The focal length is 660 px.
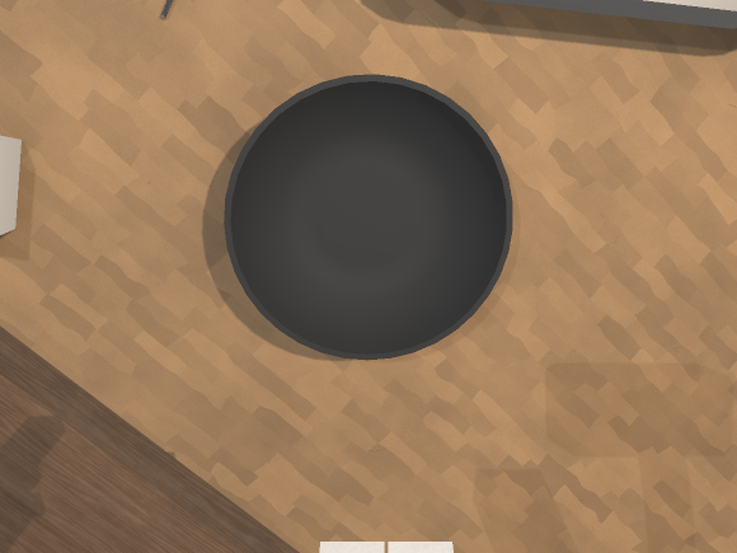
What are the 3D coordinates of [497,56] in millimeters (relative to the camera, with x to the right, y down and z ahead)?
(62, -106, 319)

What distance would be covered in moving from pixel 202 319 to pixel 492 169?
16.7 centimetres

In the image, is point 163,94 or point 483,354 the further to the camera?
point 483,354

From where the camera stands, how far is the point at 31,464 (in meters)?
1.304

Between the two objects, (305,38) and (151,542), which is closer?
(305,38)

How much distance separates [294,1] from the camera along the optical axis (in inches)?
12.11

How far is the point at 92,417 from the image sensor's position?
1.284 metres

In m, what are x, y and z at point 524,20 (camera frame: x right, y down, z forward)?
(0.075, -0.122, 0.315)

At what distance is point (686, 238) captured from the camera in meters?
0.348

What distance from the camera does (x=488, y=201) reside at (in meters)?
0.314

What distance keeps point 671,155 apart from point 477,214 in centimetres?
10.8

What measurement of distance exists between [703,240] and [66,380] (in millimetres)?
1202

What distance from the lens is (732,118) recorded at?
332mm

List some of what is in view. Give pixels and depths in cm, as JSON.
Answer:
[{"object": "bowl", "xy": [369, 216], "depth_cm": 33.2}]

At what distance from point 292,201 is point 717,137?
0.219 meters

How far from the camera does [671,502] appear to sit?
39.2cm

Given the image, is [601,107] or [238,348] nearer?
[601,107]

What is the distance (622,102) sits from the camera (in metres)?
0.327
